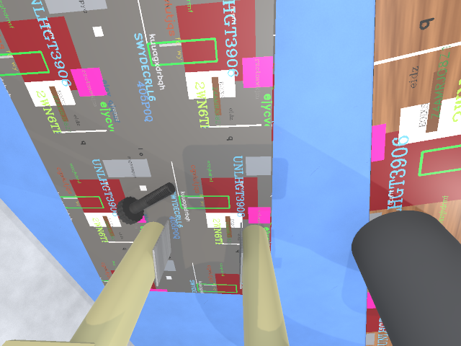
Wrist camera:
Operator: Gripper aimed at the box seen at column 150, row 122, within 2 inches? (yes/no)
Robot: no
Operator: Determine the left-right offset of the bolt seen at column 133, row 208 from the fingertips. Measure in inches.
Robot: Probably 1.5 inches to the left.
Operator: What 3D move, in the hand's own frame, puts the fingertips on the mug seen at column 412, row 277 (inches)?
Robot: Looks like 5.3 inches to the right, 1.9 inches down and 1.1 inches forward.
